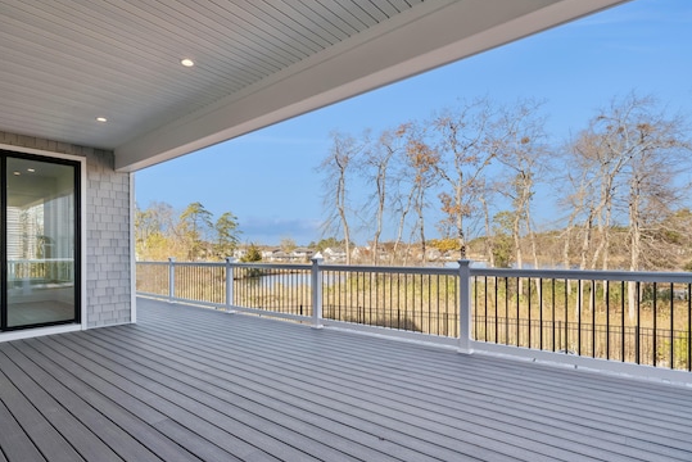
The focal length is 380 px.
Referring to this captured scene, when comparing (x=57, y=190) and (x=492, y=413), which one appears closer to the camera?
(x=492, y=413)

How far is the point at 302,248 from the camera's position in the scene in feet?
42.9

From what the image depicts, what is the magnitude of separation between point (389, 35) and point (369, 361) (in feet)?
9.13

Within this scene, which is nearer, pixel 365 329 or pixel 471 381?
pixel 471 381

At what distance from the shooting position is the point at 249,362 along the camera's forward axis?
3.57 m

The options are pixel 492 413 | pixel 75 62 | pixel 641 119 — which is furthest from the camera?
pixel 641 119

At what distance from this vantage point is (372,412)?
8.05 ft

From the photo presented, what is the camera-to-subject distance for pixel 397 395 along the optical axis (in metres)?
2.75

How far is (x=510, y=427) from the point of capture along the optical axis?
7.45ft

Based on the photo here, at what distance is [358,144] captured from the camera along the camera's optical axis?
1137 centimetres

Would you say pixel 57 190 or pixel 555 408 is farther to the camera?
pixel 57 190

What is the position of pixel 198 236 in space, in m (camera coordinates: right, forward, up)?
(-6.15, 15.26, -0.25)

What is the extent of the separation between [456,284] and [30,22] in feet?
15.2

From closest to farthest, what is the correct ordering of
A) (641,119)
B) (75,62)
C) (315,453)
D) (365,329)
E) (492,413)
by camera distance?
1. (315,453)
2. (492,413)
3. (75,62)
4. (365,329)
5. (641,119)

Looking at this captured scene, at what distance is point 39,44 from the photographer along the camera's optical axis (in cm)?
273

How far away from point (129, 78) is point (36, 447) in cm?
294

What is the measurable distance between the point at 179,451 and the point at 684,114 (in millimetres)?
9058

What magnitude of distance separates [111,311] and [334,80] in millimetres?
4856

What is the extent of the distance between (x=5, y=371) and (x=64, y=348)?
880mm

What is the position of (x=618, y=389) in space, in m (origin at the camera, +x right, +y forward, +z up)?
(2.02, 2.91, -1.19)

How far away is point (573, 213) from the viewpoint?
26.7 feet

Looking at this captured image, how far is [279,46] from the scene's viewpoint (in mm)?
2984

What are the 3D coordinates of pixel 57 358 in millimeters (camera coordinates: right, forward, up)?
(-3026, 3703, -1338)
